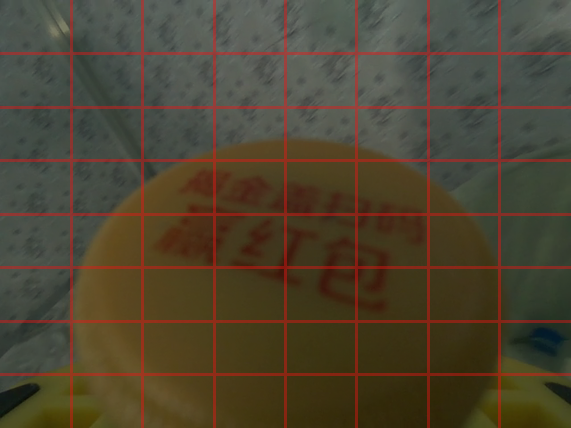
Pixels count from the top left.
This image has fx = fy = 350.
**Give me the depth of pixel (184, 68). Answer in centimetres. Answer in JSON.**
{"value_cm": 60.0}

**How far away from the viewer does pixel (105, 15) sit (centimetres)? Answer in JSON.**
{"value_cm": 60.3}

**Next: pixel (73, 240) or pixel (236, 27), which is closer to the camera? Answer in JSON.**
{"value": "pixel (236, 27)"}

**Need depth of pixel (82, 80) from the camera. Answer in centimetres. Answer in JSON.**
{"value_cm": 71.3}

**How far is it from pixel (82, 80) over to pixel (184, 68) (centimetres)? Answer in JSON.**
{"value_cm": 27.0}

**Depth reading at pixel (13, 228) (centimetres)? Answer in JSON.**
{"value_cm": 66.0}

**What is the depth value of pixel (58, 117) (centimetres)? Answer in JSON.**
{"value_cm": 69.2}

